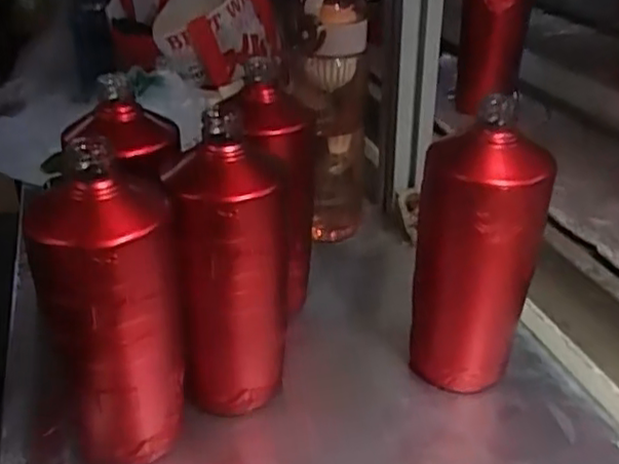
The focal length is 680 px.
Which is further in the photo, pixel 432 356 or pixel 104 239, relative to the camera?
pixel 432 356

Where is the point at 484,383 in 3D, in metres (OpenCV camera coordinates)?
(0.127, 0.111, 0.499)

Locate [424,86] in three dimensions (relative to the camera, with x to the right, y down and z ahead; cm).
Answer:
(11.2, -14.1, 66.4)

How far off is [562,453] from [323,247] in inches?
11.68

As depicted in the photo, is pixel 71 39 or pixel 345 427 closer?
pixel 345 427

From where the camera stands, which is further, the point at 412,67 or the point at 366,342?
the point at 412,67

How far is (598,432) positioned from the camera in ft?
1.56

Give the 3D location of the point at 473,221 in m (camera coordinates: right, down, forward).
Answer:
(0.103, -0.007, 0.429)

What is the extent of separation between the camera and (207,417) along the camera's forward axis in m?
0.48

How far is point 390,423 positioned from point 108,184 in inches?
10.29

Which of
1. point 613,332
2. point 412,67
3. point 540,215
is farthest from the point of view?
point 412,67

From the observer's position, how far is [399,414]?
488mm

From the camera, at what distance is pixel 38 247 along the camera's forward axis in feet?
1.15

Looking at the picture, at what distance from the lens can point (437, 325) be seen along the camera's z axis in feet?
1.60

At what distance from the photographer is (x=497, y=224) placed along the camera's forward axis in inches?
16.57

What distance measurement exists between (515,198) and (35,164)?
57.3 centimetres

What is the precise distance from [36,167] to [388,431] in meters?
0.51

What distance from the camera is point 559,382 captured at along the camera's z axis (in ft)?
1.70

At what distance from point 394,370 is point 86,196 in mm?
284

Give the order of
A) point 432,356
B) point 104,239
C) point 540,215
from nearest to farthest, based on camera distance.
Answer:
point 104,239, point 540,215, point 432,356

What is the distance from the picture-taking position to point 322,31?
58.2 cm

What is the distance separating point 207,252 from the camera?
383mm

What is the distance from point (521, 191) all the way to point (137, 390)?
0.26m
